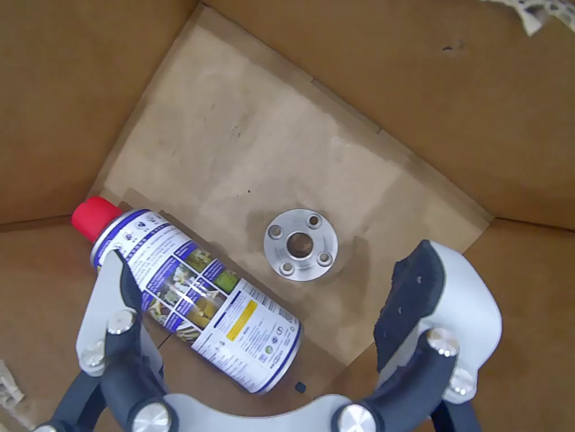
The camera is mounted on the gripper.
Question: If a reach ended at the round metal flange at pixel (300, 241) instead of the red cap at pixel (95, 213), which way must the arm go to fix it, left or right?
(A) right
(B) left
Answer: B

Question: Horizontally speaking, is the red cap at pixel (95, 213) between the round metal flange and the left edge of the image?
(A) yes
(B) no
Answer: A

